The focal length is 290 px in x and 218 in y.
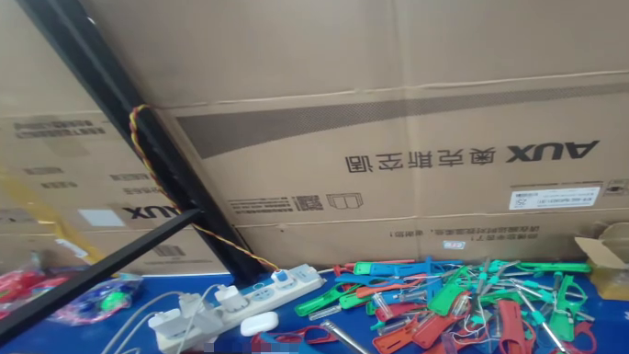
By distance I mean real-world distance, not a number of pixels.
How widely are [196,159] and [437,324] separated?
1.724 ft

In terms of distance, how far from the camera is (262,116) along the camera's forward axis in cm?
50.5

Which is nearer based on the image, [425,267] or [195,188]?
[425,267]

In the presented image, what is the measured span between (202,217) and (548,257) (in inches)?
27.08

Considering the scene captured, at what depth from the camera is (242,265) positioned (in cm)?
67.1

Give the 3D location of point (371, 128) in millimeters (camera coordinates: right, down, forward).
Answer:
(85, -92, 454)

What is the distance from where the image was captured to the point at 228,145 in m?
0.55

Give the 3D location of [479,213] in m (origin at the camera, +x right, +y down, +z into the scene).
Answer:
(0.287, 0.077, 0.465)

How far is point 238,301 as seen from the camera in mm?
548

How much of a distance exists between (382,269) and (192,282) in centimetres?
42.3

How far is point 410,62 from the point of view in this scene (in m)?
0.40

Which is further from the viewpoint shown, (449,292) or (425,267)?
(425,267)

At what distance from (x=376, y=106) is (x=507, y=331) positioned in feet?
1.57

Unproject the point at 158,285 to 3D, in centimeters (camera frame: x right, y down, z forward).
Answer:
(-33.0, 31.9, 73.0)

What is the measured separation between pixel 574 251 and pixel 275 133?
2.056 feet

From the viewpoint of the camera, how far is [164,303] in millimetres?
696

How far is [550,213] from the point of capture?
0.43m

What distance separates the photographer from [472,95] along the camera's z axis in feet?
1.28

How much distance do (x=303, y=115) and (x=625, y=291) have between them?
639 millimetres

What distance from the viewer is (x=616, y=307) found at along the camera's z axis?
329mm
